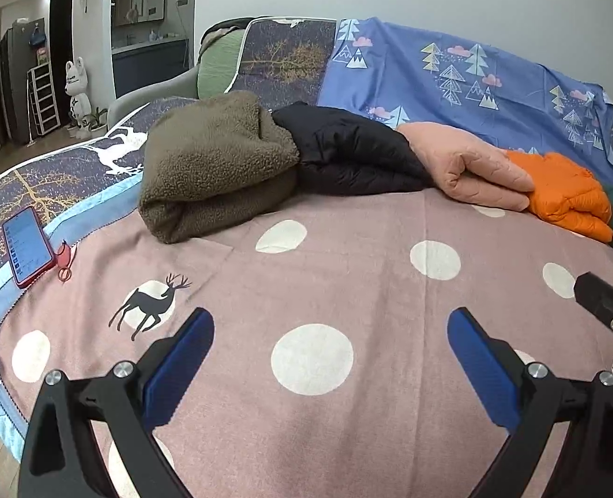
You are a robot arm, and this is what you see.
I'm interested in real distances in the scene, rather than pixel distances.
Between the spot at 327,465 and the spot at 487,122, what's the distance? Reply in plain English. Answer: The vector from the spot at 327,465 to the spot at 487,122 has a length of 1189 mm.
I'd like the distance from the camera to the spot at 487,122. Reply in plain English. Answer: Seen from the camera, the spot at 487,122 lies at a depth of 887 mm.
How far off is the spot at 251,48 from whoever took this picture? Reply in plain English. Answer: The scene depth at the spot at 251,48 is 1107 mm.
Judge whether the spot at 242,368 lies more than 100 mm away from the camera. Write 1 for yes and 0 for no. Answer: 1
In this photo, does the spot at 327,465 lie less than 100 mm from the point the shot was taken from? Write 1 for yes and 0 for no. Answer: 0
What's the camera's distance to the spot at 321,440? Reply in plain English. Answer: The spot at 321,440 is at a depth of 182 mm.
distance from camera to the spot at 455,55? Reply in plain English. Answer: The camera sees the spot at 455,55 at a depth of 861 mm.
